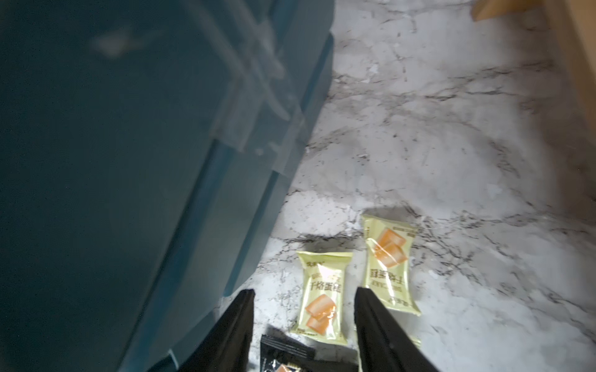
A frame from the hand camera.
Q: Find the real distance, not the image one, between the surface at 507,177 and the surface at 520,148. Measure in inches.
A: 1.2 in
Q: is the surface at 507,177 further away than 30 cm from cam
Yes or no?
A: No
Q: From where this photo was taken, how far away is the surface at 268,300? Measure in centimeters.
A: 21.7 cm
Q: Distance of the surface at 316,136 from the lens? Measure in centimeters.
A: 23.0 cm
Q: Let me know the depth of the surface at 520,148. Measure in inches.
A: 8.1 in
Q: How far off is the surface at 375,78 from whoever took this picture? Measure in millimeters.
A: 229 mm
